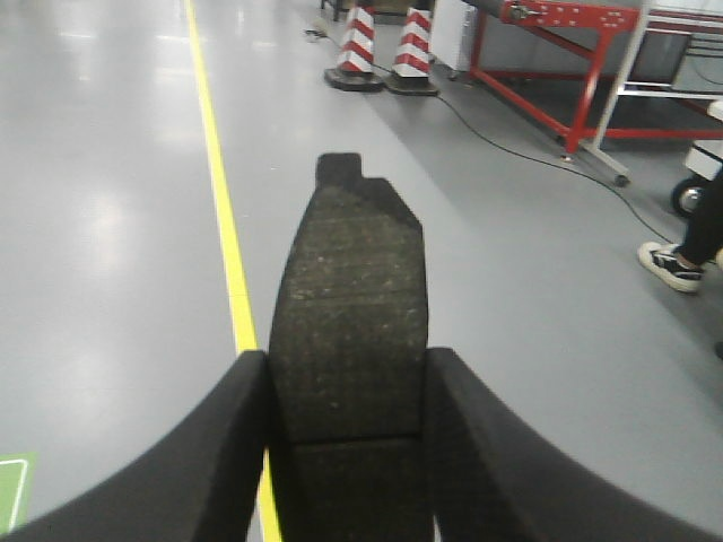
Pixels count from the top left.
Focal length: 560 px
The estimated depth of pixel 609,324 from the camera is 187 cm.
Between pixel 285,321 and pixel 417,198, the more distant from the lens is pixel 417,198.
In terms of distance to the camera, between pixel 203,425 and pixel 73,114 the larger belongs to pixel 73,114.
